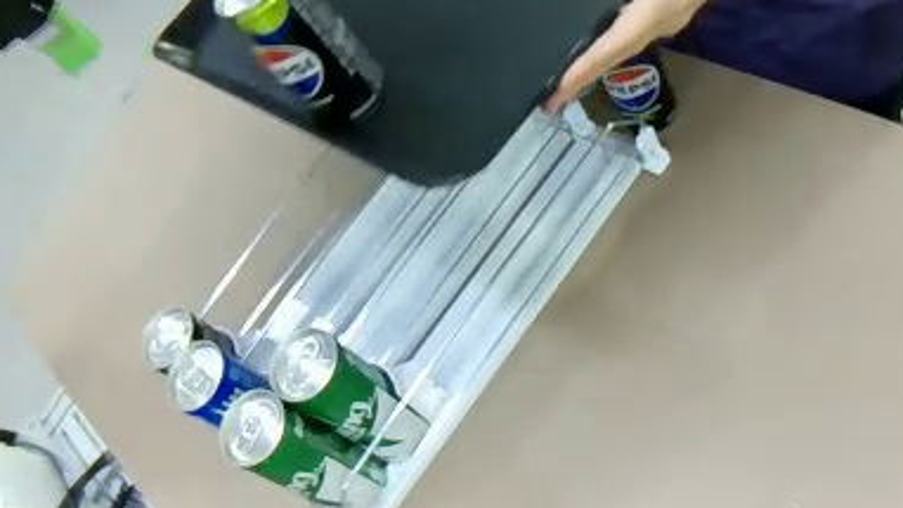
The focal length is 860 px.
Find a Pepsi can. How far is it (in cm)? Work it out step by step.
Location: (639, 90)
Edge pixels: (618, 109), (668, 83)
Size in the image = √((668 − 618)² + (109 − 83)²) = 56 px
True size ≈ 4.5 cm
Depth = focal length × true size / size in the image = 860 × 4.5 / 56 = 69.1 cm
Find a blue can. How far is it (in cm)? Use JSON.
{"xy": [209, 376], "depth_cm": 54.4}
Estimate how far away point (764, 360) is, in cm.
57.2
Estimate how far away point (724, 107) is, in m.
0.684
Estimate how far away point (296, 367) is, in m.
0.521
